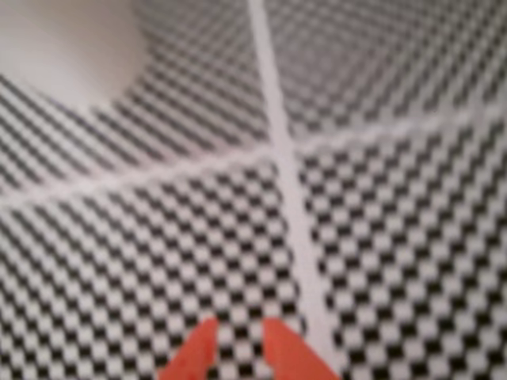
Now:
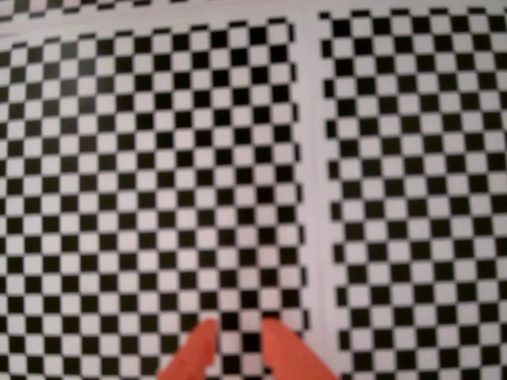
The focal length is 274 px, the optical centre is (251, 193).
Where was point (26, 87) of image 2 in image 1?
[83, 227]
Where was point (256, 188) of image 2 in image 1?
[262, 290]
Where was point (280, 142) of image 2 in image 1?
[277, 249]
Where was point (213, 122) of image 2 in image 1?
[224, 239]
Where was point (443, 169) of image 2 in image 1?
[413, 259]
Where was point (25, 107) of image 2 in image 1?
[83, 242]
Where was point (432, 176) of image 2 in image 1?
[406, 266]
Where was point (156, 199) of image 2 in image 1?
[183, 307]
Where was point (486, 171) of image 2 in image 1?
[452, 257]
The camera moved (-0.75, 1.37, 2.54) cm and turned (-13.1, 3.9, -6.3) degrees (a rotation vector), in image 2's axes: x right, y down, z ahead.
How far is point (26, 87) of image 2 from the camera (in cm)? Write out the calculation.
Match in image 1: (83, 227)
Lens distortion: small
Corrected for the turn = (83, 227) rotated by (13.1, -3.9, 6.3) degrees = (56, 144)
Parallax in y = 144 − 87 = 57 px
Pixels from centre = 144 − 193 = -49 px
Depth = (focal length × move down − pixels from centre × move ahead) / parallax = (274 × 1.37 − (-49) × 2.54) / 57 = (375.38 − (-124.46)) / 57 = 499.84 / 57 = 8.8 cm
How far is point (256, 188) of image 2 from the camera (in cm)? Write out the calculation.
Match in image 1: (262, 290)
Lens distortion: small
Corrected for the turn = (262, 290) rotated by (13.1, -3.9, 6.3) degrees = (236, 223)
Parallax in y = 223 − 188 = 35 px
Pixels from centre = 223 − 193 = 30 px
Depth = (focal length × move down − pixels from centre × move ahead) / parallax = (274 × 1.37 − 30 × 2.54) / 35 = (375.38 − 76.2) / 35 = 299.18 / 35 = 8.5 cm
